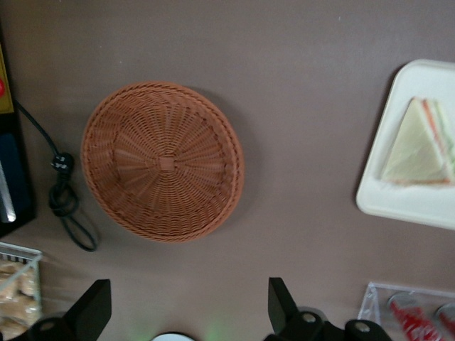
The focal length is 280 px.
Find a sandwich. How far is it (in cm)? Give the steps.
Pixel: (421, 159)
Edges: (418, 98), (418, 184)
Apparent size = 184 - 98 = 86 px
Real size ≈ 15.0 cm
Distance = focal length * real size / apparent size = 280 * 15.0 / 86 = 48.8 cm
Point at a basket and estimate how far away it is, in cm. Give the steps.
Pixel: (163, 165)
Edges: (118, 90), (208, 232)
Apparent size = sqrt((208 - 118)^2 + (232 - 90)^2) = 168 px
Real size ≈ 28.7 cm
Distance = focal length * real size / apparent size = 280 * 28.7 / 168 = 47.8 cm
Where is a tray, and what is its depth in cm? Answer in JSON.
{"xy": [429, 205], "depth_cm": 49.7}
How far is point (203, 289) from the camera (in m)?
0.621
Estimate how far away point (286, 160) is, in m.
0.506
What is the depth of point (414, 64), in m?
0.430
